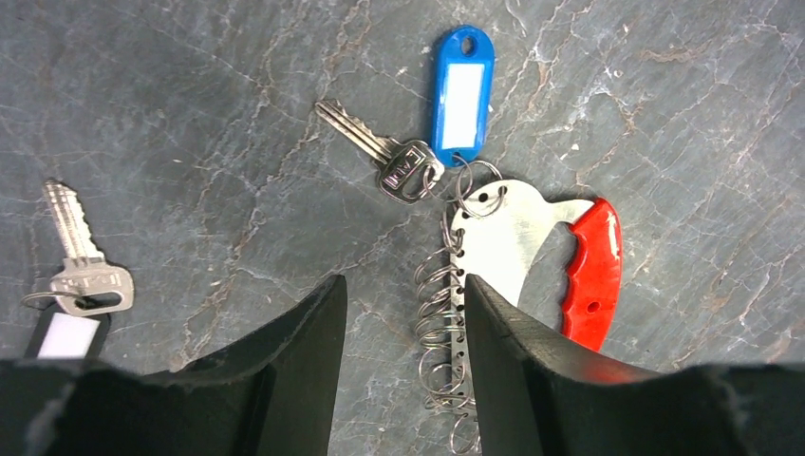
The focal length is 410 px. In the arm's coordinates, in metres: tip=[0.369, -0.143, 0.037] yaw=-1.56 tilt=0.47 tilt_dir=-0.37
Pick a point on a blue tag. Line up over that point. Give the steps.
Blue tag: at (465, 59)
Where the gripper would land: (392, 246)
Error right in the image: about 0.026 m
Error up in the image: about 0.073 m
Image right, in the arm's axes = (cos(yaw), sin(yaw)) = (cos(-1.56), sin(-1.56)) = (0.011, -1.000)
Image up, in the arm's axes = (-sin(yaw), cos(yaw)) = (1.000, 0.011)
Move = error right * image right + error up * image up = 0.026 * (0.011, -1.000) + 0.073 * (1.000, 0.011) = (0.073, -0.025) m
New position = tip + move = (0.369, -0.143) + (0.073, -0.025) = (0.442, -0.168) m
Distance to move = sqrt(0.073^2 + (-0.025)^2) = 0.077 m
Already lined up (within 0.02 m)? 0.077 >= 0.02, so no
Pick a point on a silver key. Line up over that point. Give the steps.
Silver key: at (90, 277)
Where the gripper would land: (392, 246)
Error right in the image: about -0.113 m
Error up in the image: about 0.001 m
Image right, in the arm's axes = (cos(yaw), sin(yaw)) = (cos(-1.56), sin(-1.56)) = (0.011, -1.000)
Image up, in the arm's axes = (-sin(yaw), cos(yaw)) = (1.000, 0.011)
Move = error right * image right + error up * image up = -0.113 * (0.011, -1.000) + 0.001 * (1.000, 0.011) = (0.000, 0.113) m
New position = tip + move = (0.369, -0.143) + (0.000, 0.113) = (0.369, -0.030) m
Distance to move = sqrt(0.000^2 + 0.113^2) = 0.113 m
Already lined up (within 0.02 m)? 0.113 >= 0.02, so no
